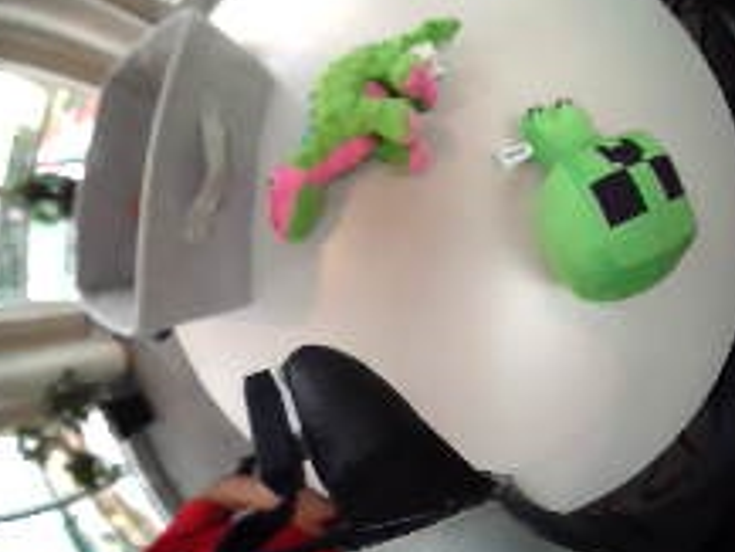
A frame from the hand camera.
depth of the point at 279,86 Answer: 27.6 cm.
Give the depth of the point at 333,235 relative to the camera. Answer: 28.1 cm.
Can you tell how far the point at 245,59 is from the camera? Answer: 22.7 cm.
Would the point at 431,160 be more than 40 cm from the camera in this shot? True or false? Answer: False.
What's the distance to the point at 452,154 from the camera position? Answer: 24.2 cm.
